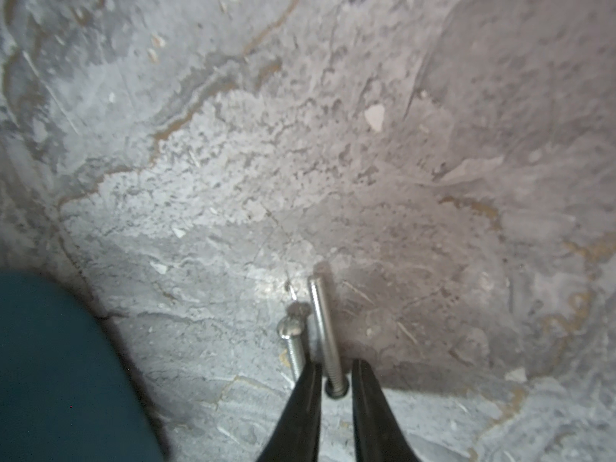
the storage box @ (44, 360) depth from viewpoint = 9.4 cm
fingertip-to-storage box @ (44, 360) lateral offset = Left: 10.8 cm
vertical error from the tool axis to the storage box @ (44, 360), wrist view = Up: 0.5 cm
